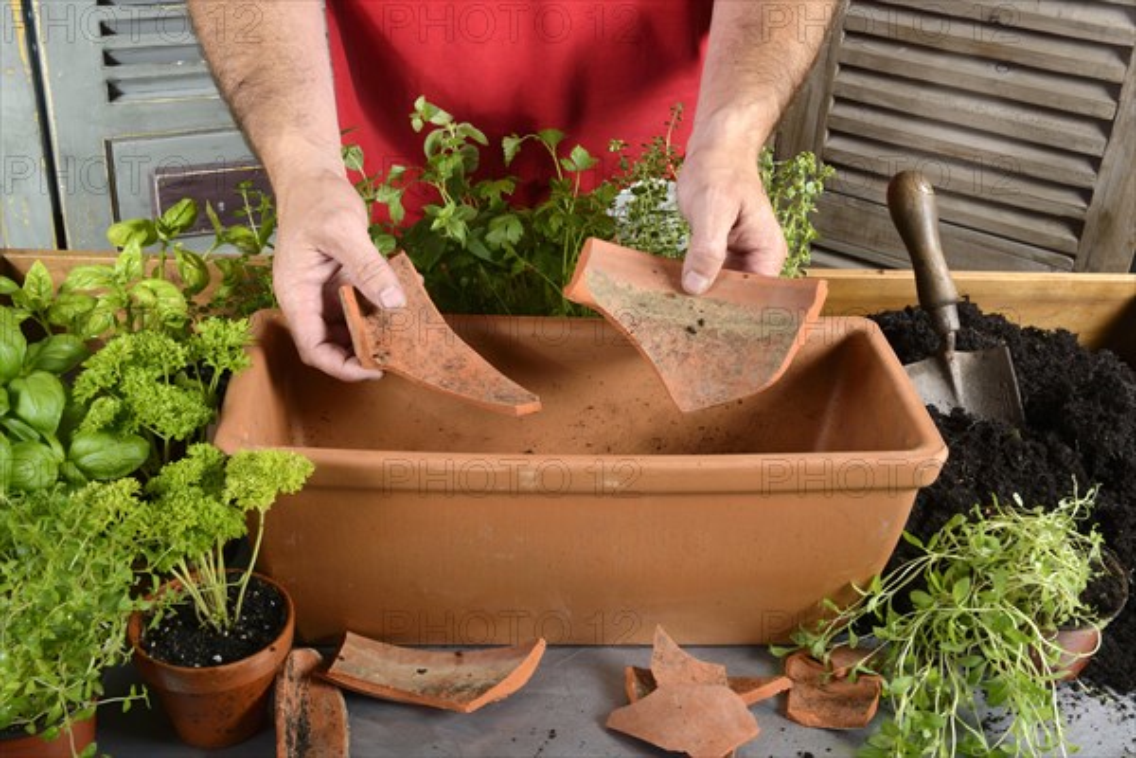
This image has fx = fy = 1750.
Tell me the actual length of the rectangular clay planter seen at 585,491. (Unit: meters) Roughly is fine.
0.50 m
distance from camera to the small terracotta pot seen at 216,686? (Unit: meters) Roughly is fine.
1.12 m
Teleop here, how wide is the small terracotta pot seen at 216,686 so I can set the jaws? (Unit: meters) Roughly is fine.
0.10 m
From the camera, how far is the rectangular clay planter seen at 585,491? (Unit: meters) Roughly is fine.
1.16 m
